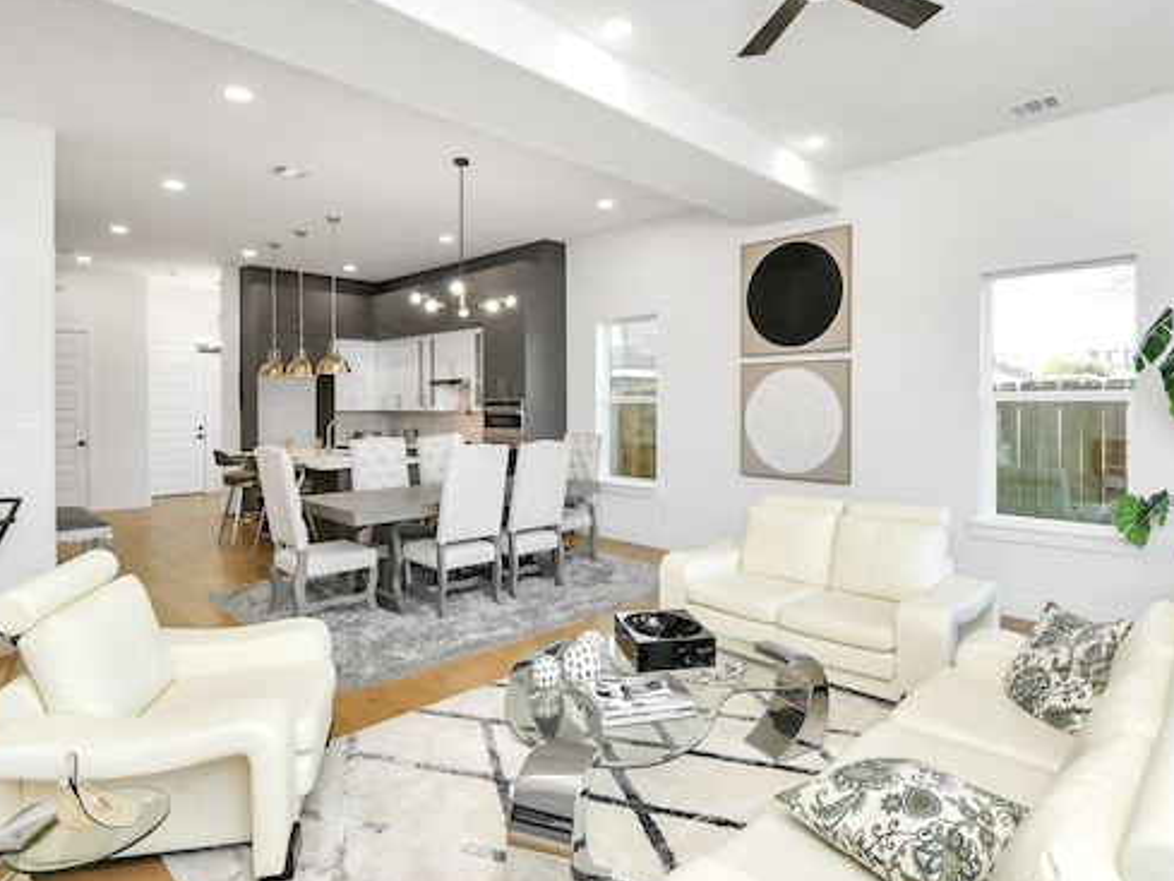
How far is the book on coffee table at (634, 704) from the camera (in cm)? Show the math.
Edges: (593, 703), (692, 697)
Actual size ≈ 32.6 cm
Size in pixels = √((692 - 593)² + (703 - 697)²) = 99 px
Focal length ≈ 720 px
Distance = focal length · actual size / size in pixels = 720 · 32.6 / 99 = 237.1 cm
